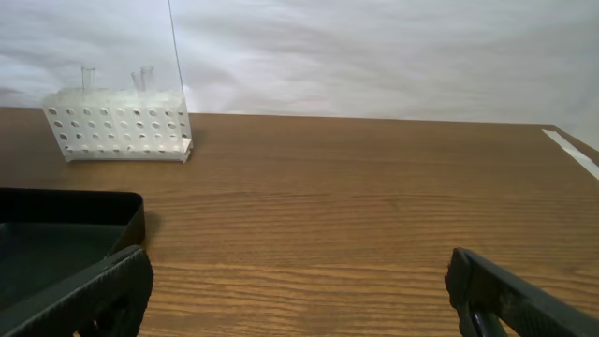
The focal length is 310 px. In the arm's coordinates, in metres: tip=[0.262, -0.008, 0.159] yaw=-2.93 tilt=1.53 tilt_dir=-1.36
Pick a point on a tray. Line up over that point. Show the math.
Tray: pixel (65, 227)
Where the gripper would land: below the picture
Offset right in the picture ~ -0.257 m
Offset up in the picture ~ 0.182 m
Picture right, in the arm's axes = (cos(yaw), sin(yaw)) = (cos(-2.93), sin(-2.93)) = (-0.978, -0.210)
Picture up, in the arm's axes = (-sin(yaw), cos(yaw)) = (0.210, -0.978)
Move = offset right * picture right + offset up * picture up = -0.257 * (-0.978, -0.210) + 0.182 * (0.210, -0.978) = (0.290, -0.124) m
Target = tip + move = (0.262, -0.008) + (0.290, -0.124) = (0.552, -0.132) m
Distance to move = sqrt(0.290**2 + (-0.124)**2) = 0.315 m
Already lined up (within 0.02 m)? 0.315 >= 0.02, so no
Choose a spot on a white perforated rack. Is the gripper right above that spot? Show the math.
White perforated rack: pixel (122, 124)
Where the gripper would land: below the picture
Offset right in the picture ~ -0.254 m
Offset up in the picture ~ 0.328 m
Picture right, in the arm's axes = (cos(yaw), sin(yaw)) = (cos(-2.93), sin(-2.93)) = (-0.978, -0.210)
Picture up, in the arm's axes = (-sin(yaw), cos(yaw)) = (0.210, -0.978)
Move = offset right * picture right + offset up * picture up = -0.254 * (-0.978, -0.210) + 0.328 * (0.210, -0.978) = (0.317, -0.267) m
Target = tip + move = (0.262, -0.008) + (0.317, -0.267) = (0.579, -0.275) m
Distance to move = sqrt(0.317**2 + (-0.267)**2) = 0.414 m
Lined up (within 0.02 m)? 0.414 >= 0.02, so no
